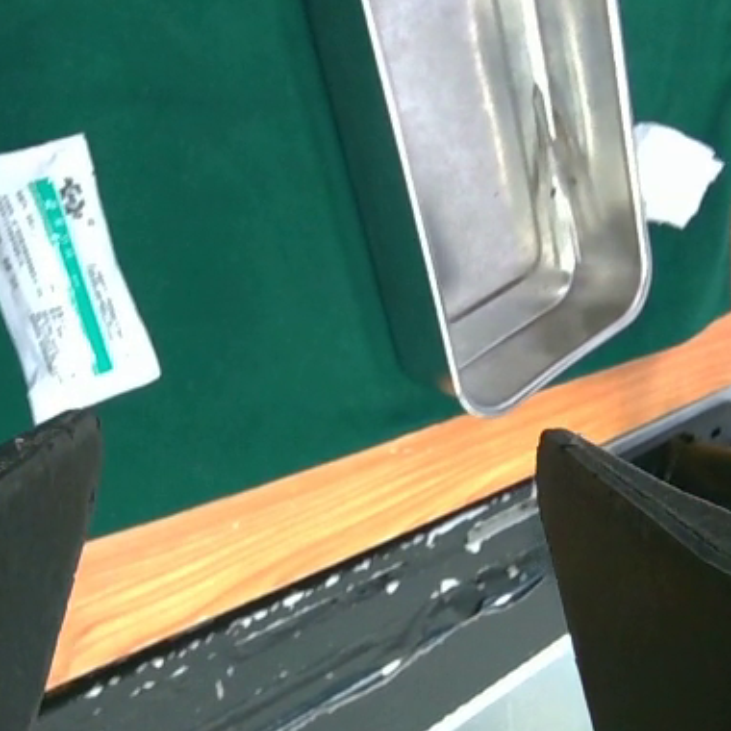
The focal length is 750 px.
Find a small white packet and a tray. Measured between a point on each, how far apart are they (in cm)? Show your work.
Small white packet: at (29, 204), depth ≈ 25.3 cm
Tray: at (466, 22), depth ≈ 36.7 cm
Gap across the image ≈ 20.3 cm
Depth gap = 36.7 - 25.3 = 11.4 cm
Total distance = sqrt(gap across the image^2 + depth gap^2) = sqrt(20.3^2 + 11.4^2) = 23.3 cm
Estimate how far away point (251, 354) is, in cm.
31.6
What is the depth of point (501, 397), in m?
0.36
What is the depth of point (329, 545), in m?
0.36
